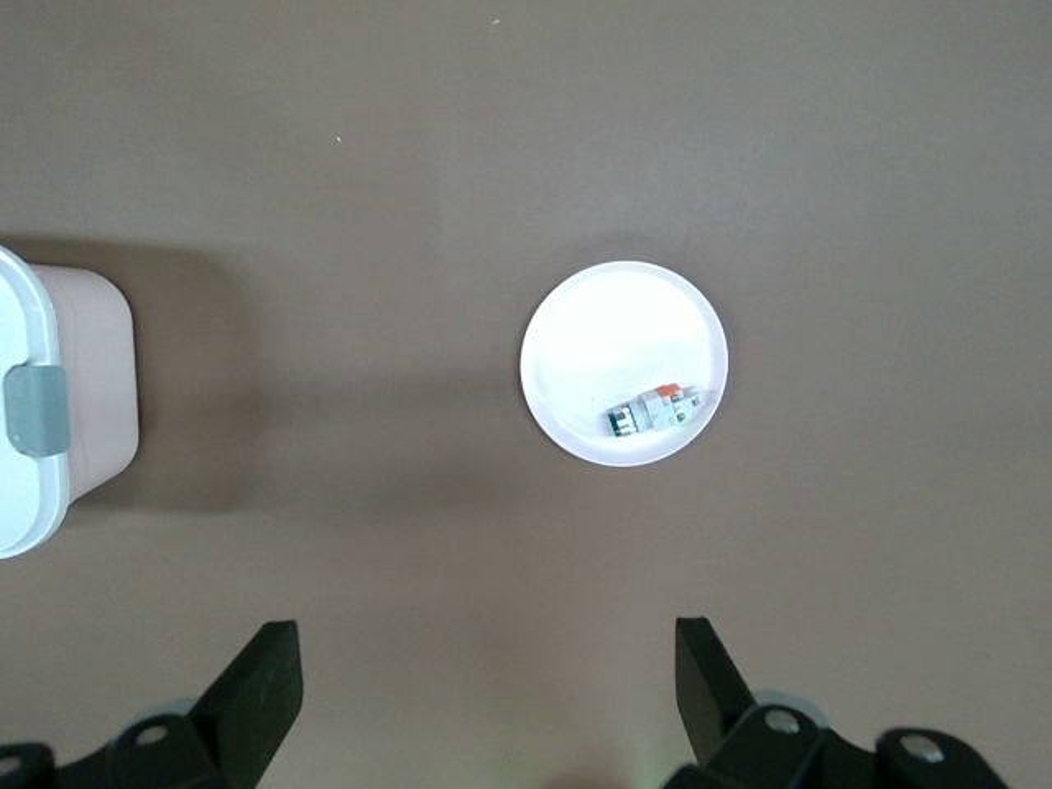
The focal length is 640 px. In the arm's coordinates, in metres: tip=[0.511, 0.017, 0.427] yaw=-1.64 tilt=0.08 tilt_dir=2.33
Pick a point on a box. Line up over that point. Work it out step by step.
Box: pixel (48, 396)
Spot straight below the gripper: (538, 381)
Offset right in the image: about -0.339 m
Offset up in the image: about 0.015 m (as if seen from straight overhead; perspective puts the point's pixel below the landing spot)
Image right, in the arm's axes = (cos(yaw), sin(yaw)) = (cos(-1.64), sin(-1.64)) = (-0.069, -0.998)
Image up, in the arm's axes = (-sin(yaw), cos(yaw)) = (0.998, -0.069)
Move = offset right * image right + offset up * image up = -0.339 * (-0.069, -0.998) + 0.015 * (0.998, -0.069) = (0.038, 0.337) m
New position = tip + move = (0.511, 0.017) + (0.038, 0.337) = (0.549, 0.354) m
Length of the move = sqrt(0.038^2 + 0.337^2) = 0.339 m
Lined up before the move (within 0.02 m)? 0.339 >= 0.02, so no
